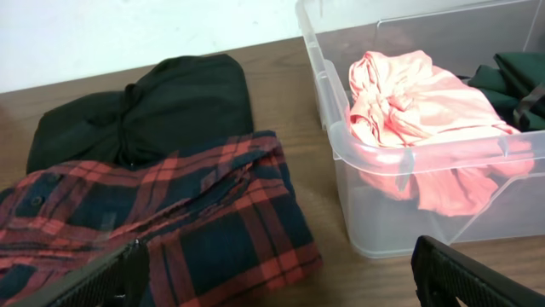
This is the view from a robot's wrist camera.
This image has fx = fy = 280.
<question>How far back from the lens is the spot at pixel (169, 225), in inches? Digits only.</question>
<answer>9</answer>
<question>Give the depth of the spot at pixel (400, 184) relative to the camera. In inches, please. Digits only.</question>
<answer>6</answer>
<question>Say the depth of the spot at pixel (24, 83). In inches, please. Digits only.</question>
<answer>22</answer>
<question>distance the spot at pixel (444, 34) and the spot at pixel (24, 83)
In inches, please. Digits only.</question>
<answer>30</answer>
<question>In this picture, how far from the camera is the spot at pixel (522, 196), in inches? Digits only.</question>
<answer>7</answer>
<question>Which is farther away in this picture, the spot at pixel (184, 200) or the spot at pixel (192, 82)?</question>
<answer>spot at pixel (192, 82)</answer>
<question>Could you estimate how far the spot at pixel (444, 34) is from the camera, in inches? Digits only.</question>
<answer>14</answer>
